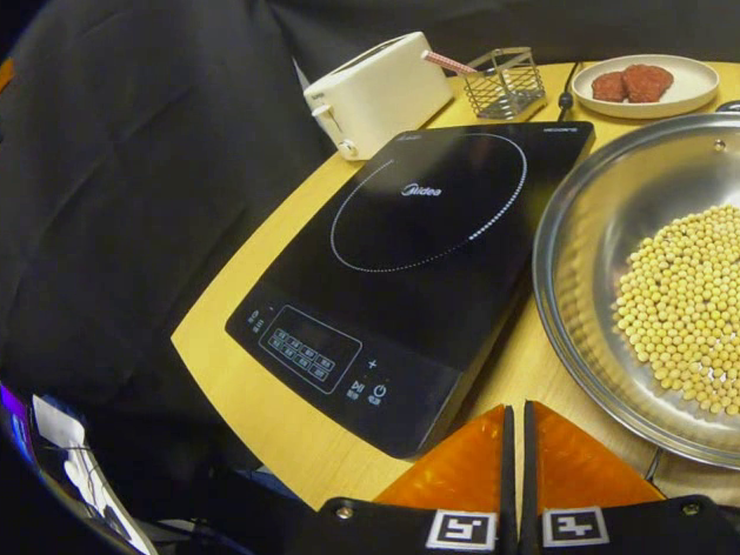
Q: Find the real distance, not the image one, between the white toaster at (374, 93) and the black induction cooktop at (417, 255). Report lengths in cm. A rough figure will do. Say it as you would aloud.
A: Thirty-six centimetres.
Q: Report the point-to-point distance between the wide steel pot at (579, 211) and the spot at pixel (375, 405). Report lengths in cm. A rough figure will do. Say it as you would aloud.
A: Eighteen centimetres.
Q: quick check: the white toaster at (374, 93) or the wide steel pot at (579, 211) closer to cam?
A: The wide steel pot.
